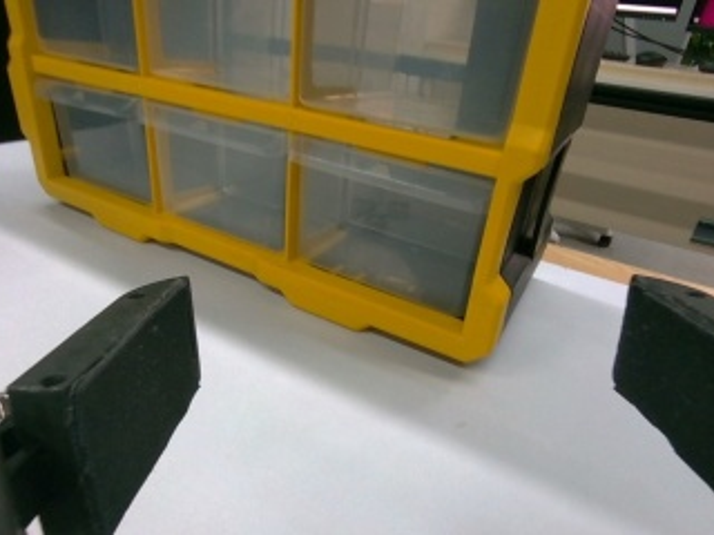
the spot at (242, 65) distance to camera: 11.0 inches
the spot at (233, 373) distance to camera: 9.7 inches
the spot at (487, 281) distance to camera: 9.3 inches
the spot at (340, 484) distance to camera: 7.6 inches
